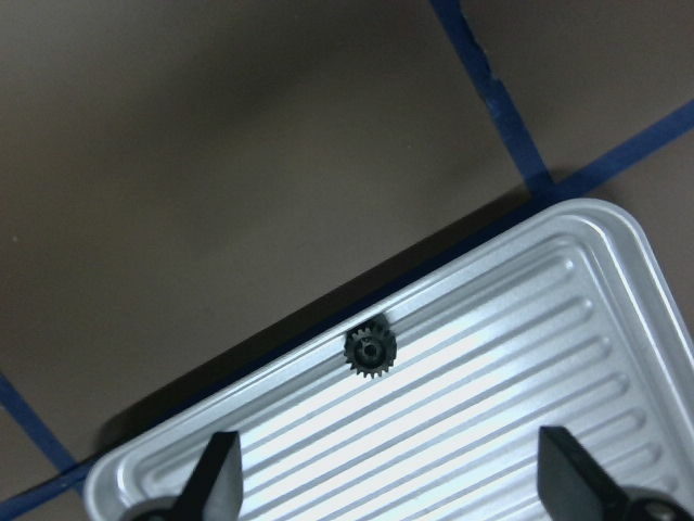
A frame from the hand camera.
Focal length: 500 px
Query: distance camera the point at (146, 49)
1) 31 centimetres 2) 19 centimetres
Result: 2
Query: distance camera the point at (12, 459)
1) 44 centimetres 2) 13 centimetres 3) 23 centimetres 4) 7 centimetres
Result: 3
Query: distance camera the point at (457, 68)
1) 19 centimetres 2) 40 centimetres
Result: 1
